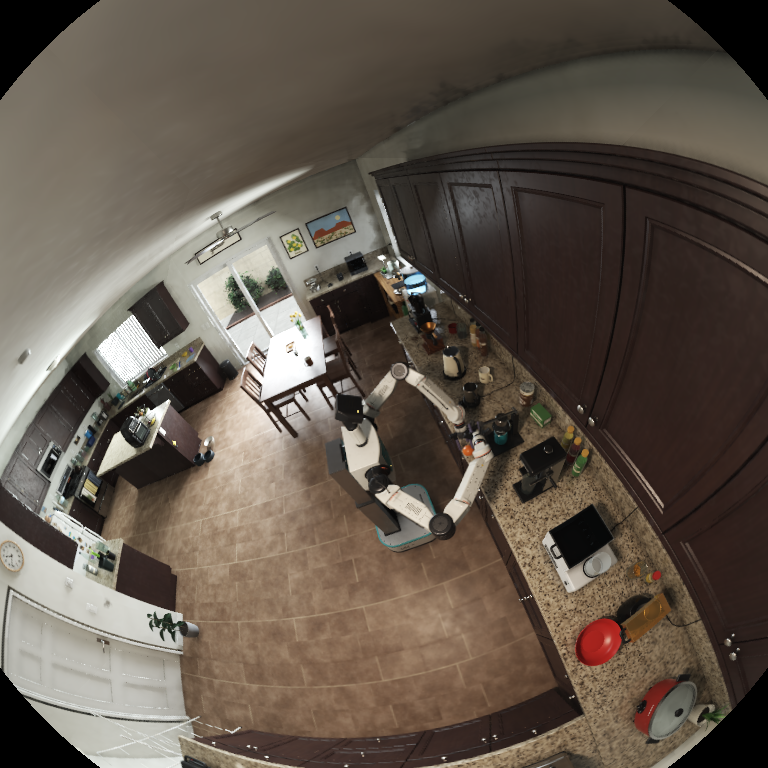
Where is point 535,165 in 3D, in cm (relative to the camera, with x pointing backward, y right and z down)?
(-52.1, 39.3, -56.7)

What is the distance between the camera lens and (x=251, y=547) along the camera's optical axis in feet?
8.296

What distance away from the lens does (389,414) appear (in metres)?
3.339

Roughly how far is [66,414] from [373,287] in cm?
717.2

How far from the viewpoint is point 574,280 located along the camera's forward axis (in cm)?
62.8

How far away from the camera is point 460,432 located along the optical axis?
156.5 centimetres

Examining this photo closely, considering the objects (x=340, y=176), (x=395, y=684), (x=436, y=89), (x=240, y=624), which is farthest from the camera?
(x=340, y=176)

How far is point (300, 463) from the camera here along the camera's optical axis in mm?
3207

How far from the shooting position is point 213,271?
427.5cm

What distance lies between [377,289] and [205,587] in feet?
16.167

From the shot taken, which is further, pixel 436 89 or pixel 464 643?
pixel 464 643

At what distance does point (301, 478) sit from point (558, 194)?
3.260m

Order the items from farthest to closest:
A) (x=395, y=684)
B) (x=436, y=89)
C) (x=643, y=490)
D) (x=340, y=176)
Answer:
(x=340, y=176), (x=395, y=684), (x=436, y=89), (x=643, y=490)

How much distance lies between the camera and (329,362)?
368.2 centimetres

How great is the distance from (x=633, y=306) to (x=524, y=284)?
468mm

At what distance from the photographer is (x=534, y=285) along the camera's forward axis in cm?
83.2

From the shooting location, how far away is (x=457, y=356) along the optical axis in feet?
6.601

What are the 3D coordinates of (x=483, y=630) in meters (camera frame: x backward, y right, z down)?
(-1.470, 0.728, 1.804)

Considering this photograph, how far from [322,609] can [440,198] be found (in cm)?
304.4

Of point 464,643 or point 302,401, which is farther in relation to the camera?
point 302,401

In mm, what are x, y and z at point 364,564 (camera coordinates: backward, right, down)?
(-2151, -169, 1562)

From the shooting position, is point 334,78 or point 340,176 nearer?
point 334,78

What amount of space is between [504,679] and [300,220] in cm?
608.6
